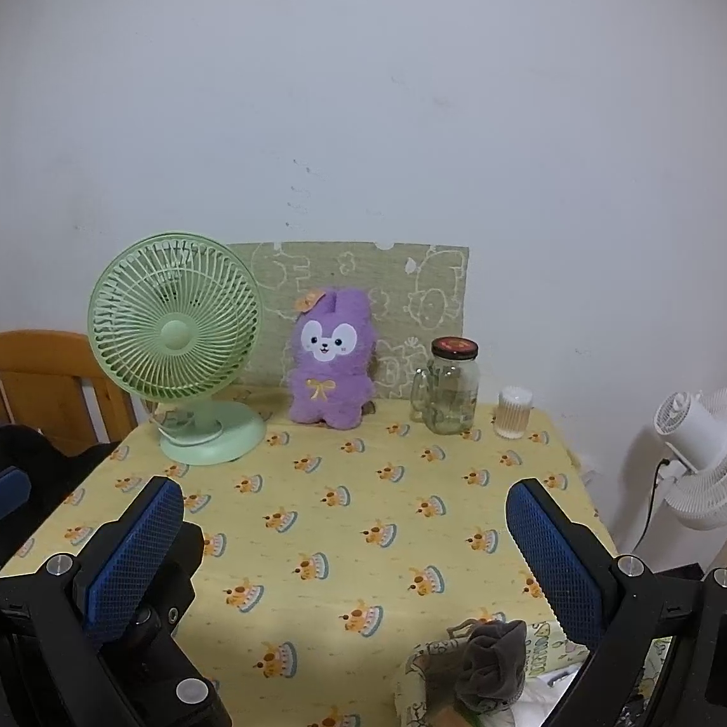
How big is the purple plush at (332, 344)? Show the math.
Physical size ≈ 22.2 cm
Endpoints: (330, 426), (334, 288)
Size in the image = √((334 − 330)² + (426 − 288)²) = 138 px
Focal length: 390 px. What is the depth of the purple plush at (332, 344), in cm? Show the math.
Distance = focal length × physical size / size in the image = 390 × 22.2 / 138 = 62.7 cm
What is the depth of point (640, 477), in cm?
70.0
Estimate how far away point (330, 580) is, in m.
0.349
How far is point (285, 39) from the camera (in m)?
0.484
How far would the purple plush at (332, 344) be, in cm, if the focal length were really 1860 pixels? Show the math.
Distance = focal length × physical size / size in the image = 1860 × 22.2 / 138 = 299.2 cm
